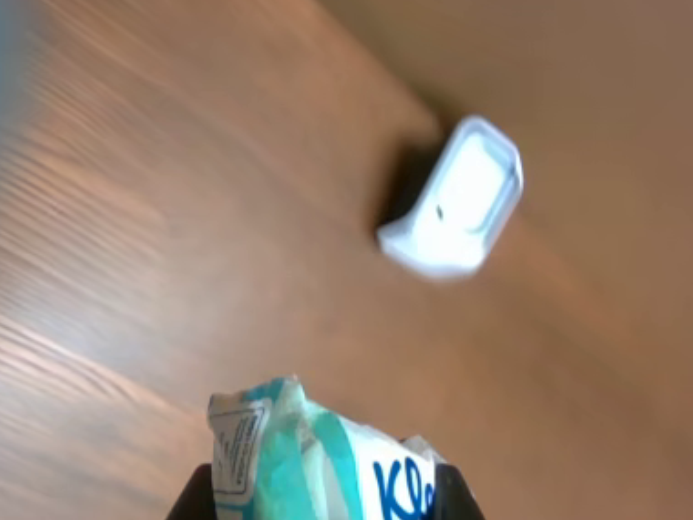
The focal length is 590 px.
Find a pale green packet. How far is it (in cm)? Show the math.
Location: (325, 491)
Opposite edges: (214, 498), (433, 498)
Size in the image = 433 - 214 = 219 px
True size ≈ 2.9 cm
Distance from the camera = focal length × true size / size in the image = 590 × 2.9 / 219 = 7.8 cm
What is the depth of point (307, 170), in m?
0.531
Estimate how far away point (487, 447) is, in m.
0.655
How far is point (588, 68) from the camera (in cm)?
49.6
